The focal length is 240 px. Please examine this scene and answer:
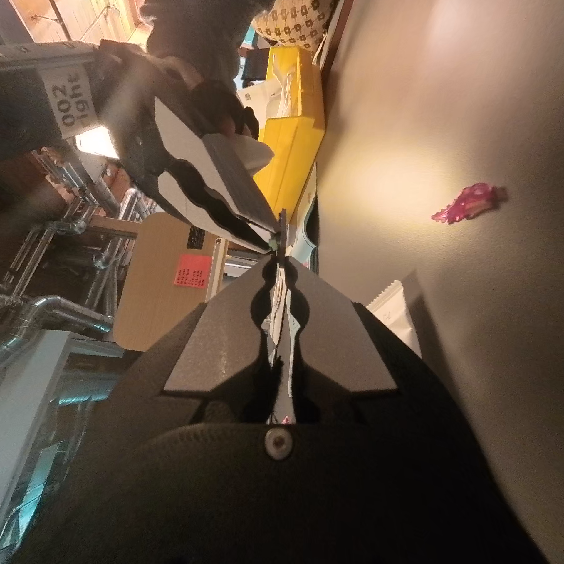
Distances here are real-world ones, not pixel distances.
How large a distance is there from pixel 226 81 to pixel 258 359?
25.1 centimetres

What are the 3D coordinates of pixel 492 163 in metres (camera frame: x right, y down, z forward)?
(0.094, -0.053, 0.106)

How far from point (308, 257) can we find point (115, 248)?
141.94 inches

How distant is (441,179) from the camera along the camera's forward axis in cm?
13.3

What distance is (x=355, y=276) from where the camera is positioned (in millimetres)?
215

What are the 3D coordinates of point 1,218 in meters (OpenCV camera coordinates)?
(-2.748, -0.623, 2.319)

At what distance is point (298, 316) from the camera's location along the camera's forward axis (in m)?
0.108

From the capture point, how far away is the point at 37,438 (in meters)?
2.623

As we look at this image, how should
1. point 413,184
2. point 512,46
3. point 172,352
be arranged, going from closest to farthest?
point 172,352 < point 512,46 < point 413,184

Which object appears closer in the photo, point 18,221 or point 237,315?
point 237,315

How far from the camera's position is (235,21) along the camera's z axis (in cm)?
20.2

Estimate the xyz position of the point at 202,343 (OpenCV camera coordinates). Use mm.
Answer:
(-26, 20, 78)

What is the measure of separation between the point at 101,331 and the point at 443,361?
4.061m

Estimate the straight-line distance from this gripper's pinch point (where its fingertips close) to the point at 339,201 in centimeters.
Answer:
17.1

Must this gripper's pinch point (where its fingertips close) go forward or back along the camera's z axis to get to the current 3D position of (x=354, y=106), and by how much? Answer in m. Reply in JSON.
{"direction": "forward", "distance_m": 0.132}

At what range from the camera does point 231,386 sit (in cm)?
6.5

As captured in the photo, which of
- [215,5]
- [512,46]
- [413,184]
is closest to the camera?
[512,46]

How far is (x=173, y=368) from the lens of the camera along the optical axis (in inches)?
2.75

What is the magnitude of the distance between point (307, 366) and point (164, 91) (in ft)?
0.523

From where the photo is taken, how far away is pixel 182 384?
0.214ft

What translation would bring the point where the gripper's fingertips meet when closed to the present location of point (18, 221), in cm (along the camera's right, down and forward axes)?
(-273.2, -61.3, 230.0)

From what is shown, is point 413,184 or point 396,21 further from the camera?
point 396,21

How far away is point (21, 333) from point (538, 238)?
327.3 cm

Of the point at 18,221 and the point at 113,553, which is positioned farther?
the point at 18,221

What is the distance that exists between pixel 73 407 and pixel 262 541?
4883 mm

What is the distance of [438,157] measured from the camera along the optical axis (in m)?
0.138

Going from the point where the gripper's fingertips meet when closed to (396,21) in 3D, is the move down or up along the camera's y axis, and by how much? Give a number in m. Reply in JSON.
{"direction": "up", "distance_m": 0.221}
